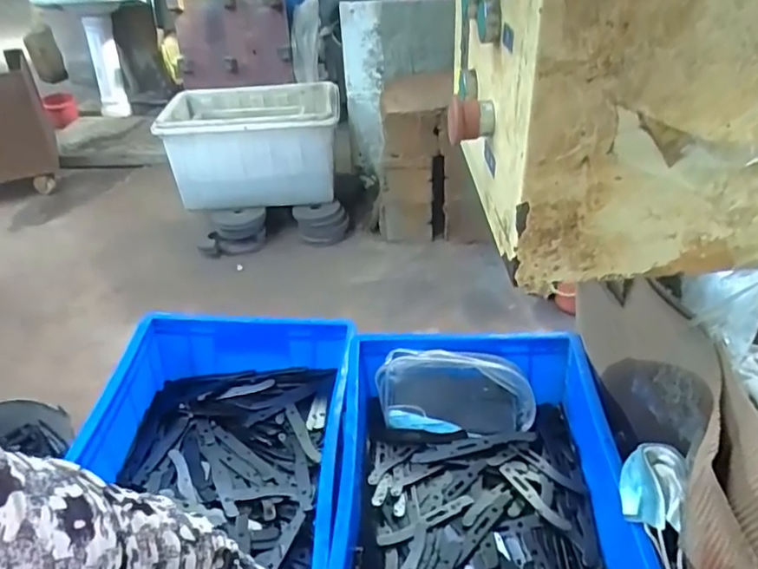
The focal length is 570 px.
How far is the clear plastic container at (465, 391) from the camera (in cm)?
74.9
